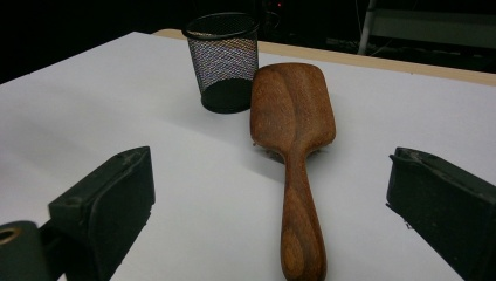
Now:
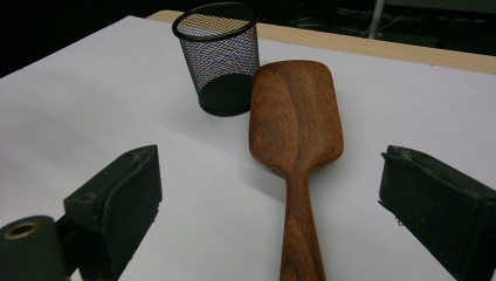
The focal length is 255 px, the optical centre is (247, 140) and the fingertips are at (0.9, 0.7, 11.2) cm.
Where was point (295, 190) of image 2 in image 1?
[293, 165]
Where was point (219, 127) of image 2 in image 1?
[221, 122]
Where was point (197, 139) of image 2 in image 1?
[199, 132]
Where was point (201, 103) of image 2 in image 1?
[204, 102]
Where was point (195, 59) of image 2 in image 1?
[201, 58]
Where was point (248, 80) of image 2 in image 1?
[248, 83]
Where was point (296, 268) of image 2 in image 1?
[296, 229]
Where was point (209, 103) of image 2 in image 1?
[212, 101]
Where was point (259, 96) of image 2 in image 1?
[259, 91]
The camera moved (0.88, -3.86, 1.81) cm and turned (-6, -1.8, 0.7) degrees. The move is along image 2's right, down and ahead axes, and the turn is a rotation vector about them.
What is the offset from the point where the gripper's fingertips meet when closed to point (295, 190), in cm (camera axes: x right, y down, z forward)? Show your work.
Match in image 1: (293, 165)
Lens distortion: small
Corrected for the turn = (293, 165) rotated by (6, 1.8, -0.7) degrees = (301, 138)
Parallax in y = 138 - 190 = -52 px
Pixels from centre = 138 - 140 = -2 px
Depth = (focal length * move down - pixels from centre * move ahead) / parallax = (255 * (-3.86) - (-2) * 1.81) / (-52) = (-984.3 - (-3.62)) / (-52) = -980.68 / (-52) = 18.9 cm
Right of the camera = (x - centre x) * depth / focal length = (295 - 247) * 18.9 / 255 = 3.6 cm
Down from the camera = (y - centre y) * depth / focal length = (190 - 140) * 18.9 / 255 = 3.7 cm
From the fingertips = (right, down, depth) - fingertips = (3.6, 3.7, 18.9) - (0.9, 0.7, 11.2) = (2.7, 3.0, 7.7) cm
Is that point where the fingertips would close? no
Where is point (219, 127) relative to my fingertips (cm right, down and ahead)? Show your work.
Match in image 1: (221, 122)
Lens distortion: small
Corrected for the turn = (221, 122) rotated by (6, 1.8, -0.7) degrees = (228, 95)
Parallax in y = 95 - 127 = -32 px
Pixels from centre = 95 - 140 = -45 px
Depth = (focal length * move down - pixels from centre * move ahead) / parallax = (255 * (-3.86) - (-45) * 1.81) / (-32) = (-984.3 - (-81.45)) / (-32) = -902.85 / (-32) = 28.2 cm
Right of the camera = (x - centre x) * depth / focal length = (219 - 247) * 28.2 / 255 = -3.1 cm
Down from the camera = (y - centre y) * depth / focal length = (127 - 140) * 28.2 / 255 = -1.4 cm
From the fingertips = (right, down, depth) - fingertips = (-3.1, -1.4, 28.2) - (0.9, 0.7, 11.2) = (-4.0, -2.1, 17.0) cm
Is that point where the fingertips would close? no
